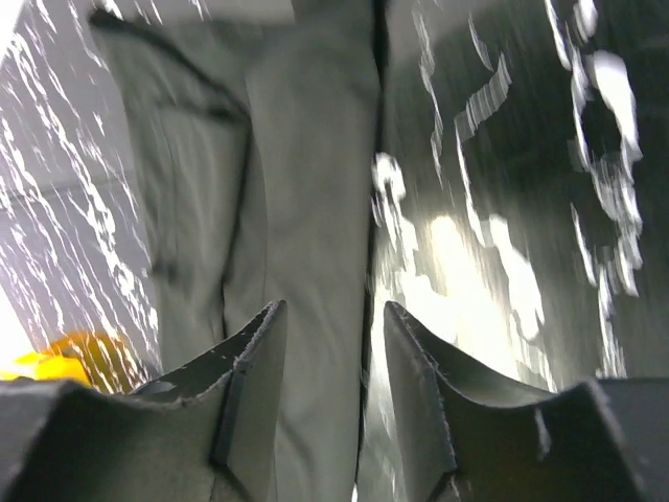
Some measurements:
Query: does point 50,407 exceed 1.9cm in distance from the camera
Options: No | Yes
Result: Yes
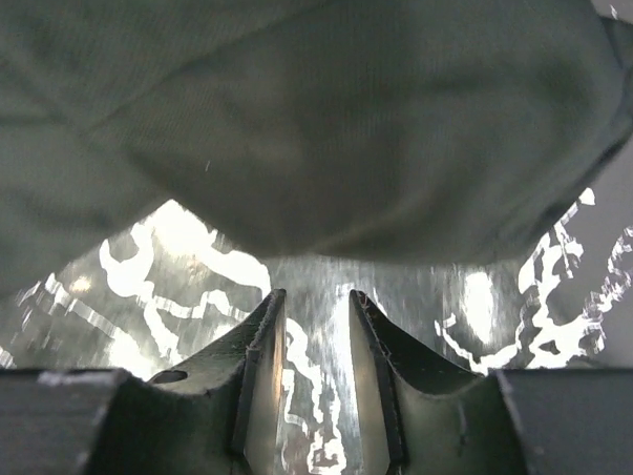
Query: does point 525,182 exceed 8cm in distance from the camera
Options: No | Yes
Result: Yes
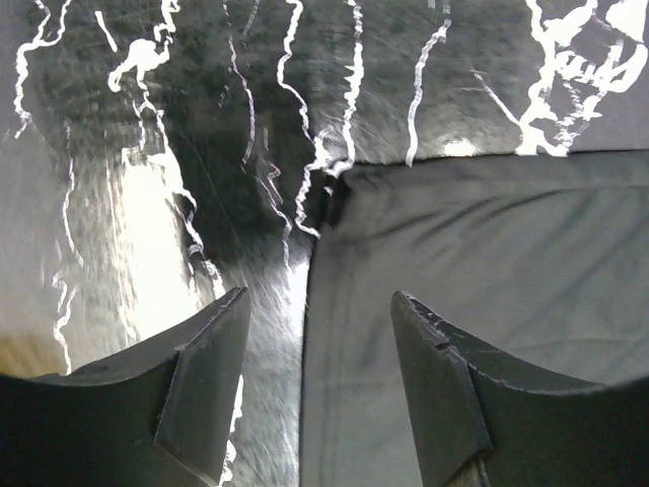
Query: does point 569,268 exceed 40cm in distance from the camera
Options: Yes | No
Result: No
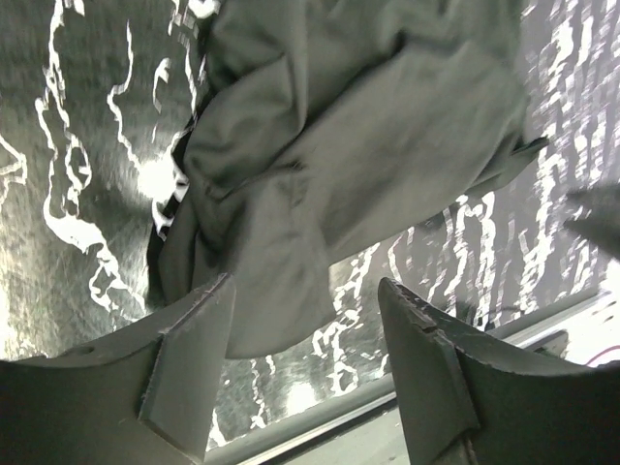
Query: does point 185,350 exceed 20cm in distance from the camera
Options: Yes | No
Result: No
